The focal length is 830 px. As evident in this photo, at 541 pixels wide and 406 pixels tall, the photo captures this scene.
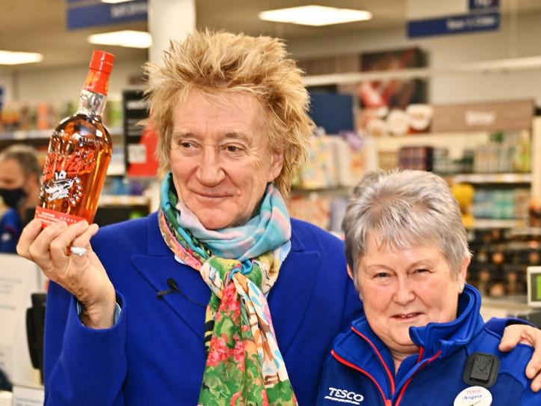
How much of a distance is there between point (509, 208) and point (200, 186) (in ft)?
28.7

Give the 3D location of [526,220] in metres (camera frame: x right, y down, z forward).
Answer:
(3.05, 0.21, 9.77)

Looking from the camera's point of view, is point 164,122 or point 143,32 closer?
point 164,122

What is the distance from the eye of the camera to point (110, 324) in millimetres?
1667

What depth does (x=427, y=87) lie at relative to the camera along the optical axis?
14.7 m

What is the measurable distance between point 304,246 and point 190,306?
339mm

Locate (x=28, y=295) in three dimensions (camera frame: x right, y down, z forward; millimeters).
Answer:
(-932, 355, 3229)

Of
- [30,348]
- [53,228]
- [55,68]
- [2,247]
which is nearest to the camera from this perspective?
[53,228]

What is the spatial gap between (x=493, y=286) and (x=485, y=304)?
2.47 feet

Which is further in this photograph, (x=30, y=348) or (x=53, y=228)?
(x=30, y=348)

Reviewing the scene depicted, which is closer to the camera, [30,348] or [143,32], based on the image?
[30,348]

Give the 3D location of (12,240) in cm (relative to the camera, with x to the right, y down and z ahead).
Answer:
(-183, 27, 593)

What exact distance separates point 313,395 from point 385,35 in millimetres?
13677

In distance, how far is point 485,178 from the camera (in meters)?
9.96

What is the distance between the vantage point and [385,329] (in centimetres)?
174

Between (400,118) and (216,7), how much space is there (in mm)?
3387

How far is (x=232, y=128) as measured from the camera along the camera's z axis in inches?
70.7

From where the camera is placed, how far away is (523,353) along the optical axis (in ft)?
5.46

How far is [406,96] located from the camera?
48.0 feet

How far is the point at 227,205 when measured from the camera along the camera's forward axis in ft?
6.02

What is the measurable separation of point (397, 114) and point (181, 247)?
12.1m

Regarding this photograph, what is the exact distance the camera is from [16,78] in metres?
20.8

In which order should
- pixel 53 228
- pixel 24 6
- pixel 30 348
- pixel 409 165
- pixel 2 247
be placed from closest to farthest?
pixel 53 228 < pixel 30 348 < pixel 2 247 < pixel 409 165 < pixel 24 6
